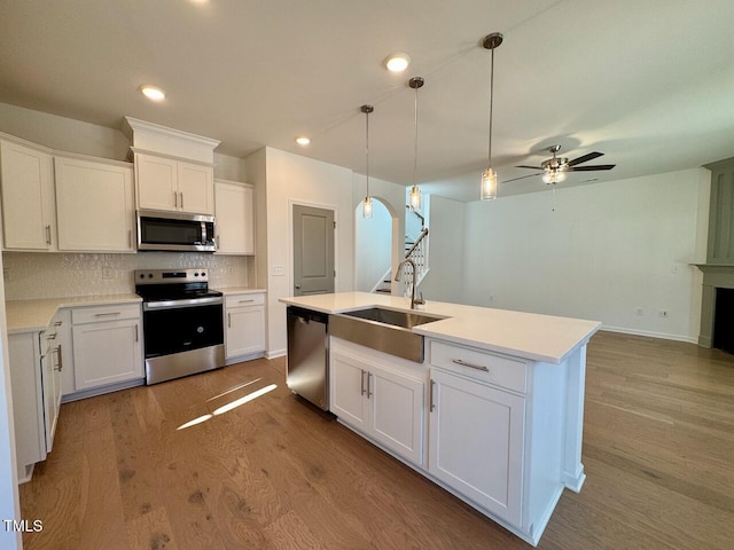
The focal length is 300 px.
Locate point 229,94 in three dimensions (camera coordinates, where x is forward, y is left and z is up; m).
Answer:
(2.46, 1.14, 1.50)

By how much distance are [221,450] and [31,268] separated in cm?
260

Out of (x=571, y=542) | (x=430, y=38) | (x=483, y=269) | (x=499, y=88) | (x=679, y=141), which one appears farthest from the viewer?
(x=483, y=269)

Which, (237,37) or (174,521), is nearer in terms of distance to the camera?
(174,521)

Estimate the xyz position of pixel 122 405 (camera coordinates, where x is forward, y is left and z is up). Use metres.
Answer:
(2.61, 2.16, -1.15)

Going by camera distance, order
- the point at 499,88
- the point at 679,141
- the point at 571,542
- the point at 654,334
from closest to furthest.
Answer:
the point at 571,542 < the point at 499,88 < the point at 679,141 < the point at 654,334

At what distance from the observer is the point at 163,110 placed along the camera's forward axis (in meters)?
2.72

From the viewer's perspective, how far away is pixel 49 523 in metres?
1.45

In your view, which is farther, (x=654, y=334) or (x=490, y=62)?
(x=654, y=334)

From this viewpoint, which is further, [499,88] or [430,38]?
[499,88]

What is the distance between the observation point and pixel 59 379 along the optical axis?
2.41 m

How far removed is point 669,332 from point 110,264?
787 centimetres

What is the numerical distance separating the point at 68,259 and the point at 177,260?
921 mm

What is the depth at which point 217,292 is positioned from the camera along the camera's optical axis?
3.40 m

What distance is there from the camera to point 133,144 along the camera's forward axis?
116 inches

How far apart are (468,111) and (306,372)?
277cm

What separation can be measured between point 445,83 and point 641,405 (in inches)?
129

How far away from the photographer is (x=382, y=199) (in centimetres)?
533

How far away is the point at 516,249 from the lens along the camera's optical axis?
639 cm

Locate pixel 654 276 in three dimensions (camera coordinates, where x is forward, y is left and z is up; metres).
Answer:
(4.88, -4.74, -0.03)

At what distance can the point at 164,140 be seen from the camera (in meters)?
3.11

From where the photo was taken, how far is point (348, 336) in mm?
2125

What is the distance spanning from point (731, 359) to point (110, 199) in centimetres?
754
